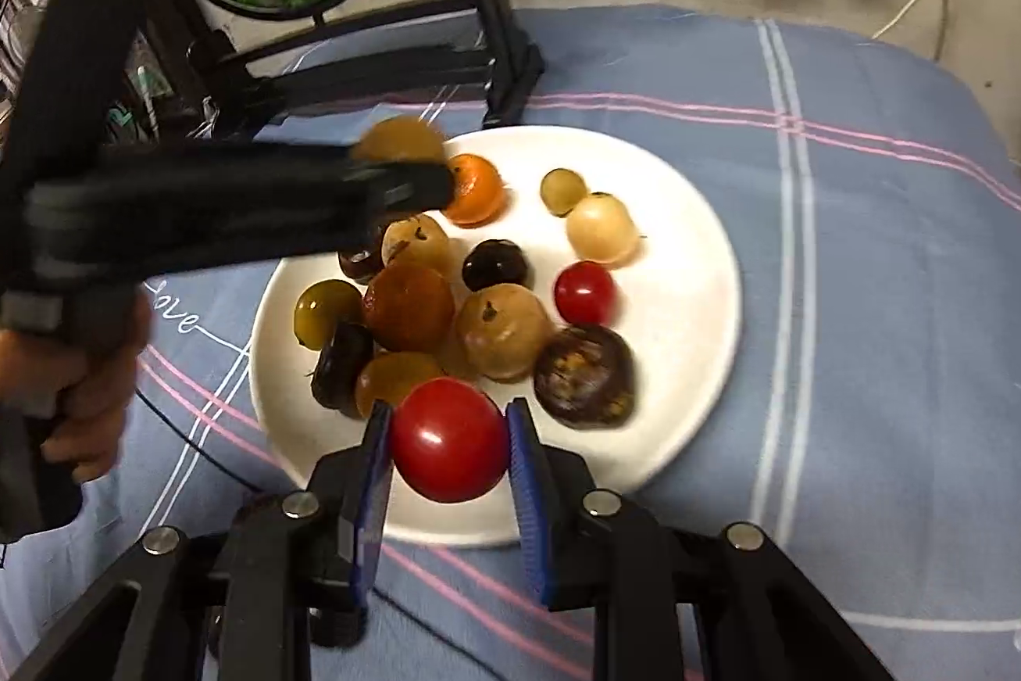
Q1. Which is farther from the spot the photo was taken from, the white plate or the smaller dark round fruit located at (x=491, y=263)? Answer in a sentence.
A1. It's the smaller dark round fruit.

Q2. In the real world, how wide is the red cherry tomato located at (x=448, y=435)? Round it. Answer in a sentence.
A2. I'd estimate 3 cm.

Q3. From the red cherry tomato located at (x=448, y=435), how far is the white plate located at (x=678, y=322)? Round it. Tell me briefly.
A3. Approximately 14 cm.

